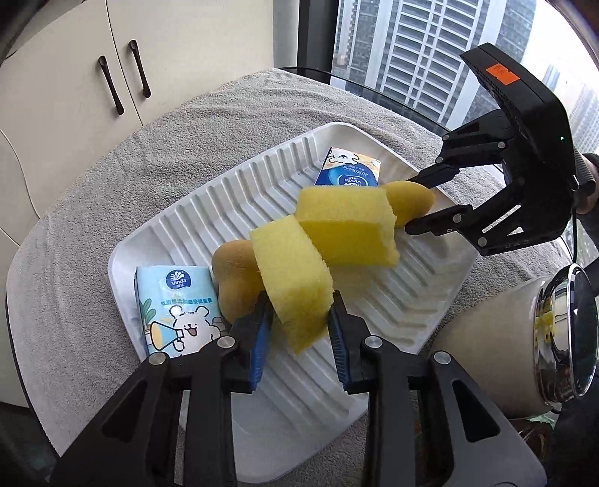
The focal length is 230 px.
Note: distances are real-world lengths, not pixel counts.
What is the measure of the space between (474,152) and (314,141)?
15.6 cm

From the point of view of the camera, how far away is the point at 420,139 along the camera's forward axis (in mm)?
282

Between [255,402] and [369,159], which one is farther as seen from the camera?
[369,159]

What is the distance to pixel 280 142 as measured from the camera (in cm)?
25.5

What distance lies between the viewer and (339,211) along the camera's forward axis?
124mm

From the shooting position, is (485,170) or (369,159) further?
(485,170)

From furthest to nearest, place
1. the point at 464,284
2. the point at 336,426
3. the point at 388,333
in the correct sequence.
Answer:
the point at 464,284 → the point at 388,333 → the point at 336,426

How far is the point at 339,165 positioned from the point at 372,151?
5.5cm

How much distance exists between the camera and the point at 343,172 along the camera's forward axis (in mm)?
191

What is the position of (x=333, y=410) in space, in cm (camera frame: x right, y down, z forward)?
(2.2, 10.4, 11.1)

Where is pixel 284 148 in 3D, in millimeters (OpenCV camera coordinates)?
(-12, -86, 205)

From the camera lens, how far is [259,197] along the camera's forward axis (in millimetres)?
209

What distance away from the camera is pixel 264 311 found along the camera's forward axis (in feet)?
0.33

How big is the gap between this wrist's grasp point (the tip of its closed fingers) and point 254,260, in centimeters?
3.4

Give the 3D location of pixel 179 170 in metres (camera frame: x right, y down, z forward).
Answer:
(-0.133, -0.077, 0.227)

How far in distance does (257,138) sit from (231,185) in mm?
103

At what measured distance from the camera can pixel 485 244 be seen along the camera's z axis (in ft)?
0.39

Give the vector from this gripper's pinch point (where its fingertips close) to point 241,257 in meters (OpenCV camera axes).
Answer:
(-0.033, -0.024, 0.005)

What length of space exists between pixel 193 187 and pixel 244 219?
0.238ft

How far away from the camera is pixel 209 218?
0.19m

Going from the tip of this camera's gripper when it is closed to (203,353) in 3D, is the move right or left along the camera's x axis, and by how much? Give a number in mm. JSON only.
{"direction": "left", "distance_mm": 33}

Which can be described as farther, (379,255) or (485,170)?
(485,170)

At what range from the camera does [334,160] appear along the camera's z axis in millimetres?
201

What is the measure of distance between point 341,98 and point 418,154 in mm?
164

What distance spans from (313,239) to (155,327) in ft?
0.34

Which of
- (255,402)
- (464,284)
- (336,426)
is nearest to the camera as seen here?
(336,426)

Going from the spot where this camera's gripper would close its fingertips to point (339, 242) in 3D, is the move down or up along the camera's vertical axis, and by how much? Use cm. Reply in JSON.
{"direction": "up", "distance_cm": 3.3}
